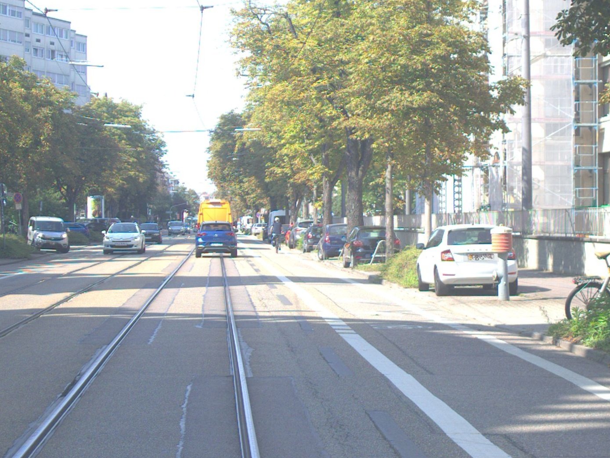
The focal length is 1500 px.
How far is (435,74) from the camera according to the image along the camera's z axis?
1462 inches

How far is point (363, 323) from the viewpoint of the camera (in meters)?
22.0

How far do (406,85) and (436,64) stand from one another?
1.65m

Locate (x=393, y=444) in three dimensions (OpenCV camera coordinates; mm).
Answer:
(605, 1458, 10276)

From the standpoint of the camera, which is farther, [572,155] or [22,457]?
[572,155]

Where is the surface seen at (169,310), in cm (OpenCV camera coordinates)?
(-221, 132, 2440)

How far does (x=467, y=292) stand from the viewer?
1252 inches

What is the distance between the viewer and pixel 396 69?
3673 cm

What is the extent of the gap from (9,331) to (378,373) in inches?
277

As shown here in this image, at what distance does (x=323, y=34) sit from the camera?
180 ft

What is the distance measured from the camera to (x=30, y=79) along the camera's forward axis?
211 feet

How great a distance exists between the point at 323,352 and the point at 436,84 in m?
19.9

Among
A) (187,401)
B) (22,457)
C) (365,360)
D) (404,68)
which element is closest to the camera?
(22,457)

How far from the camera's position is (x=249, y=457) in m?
9.55

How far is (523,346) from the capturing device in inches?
728

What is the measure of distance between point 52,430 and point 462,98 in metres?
28.3

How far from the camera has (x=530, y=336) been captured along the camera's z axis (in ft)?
67.1

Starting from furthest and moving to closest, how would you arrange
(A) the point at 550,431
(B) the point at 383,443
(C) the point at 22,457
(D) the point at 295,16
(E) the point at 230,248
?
(E) the point at 230,248 → (D) the point at 295,16 → (A) the point at 550,431 → (B) the point at 383,443 → (C) the point at 22,457

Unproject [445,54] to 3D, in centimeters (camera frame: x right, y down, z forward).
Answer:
(335, -412, 3595)

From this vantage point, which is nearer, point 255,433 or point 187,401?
point 255,433

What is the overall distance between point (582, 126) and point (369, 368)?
189 feet

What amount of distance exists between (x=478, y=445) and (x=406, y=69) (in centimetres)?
2658

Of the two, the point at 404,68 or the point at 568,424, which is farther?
the point at 404,68
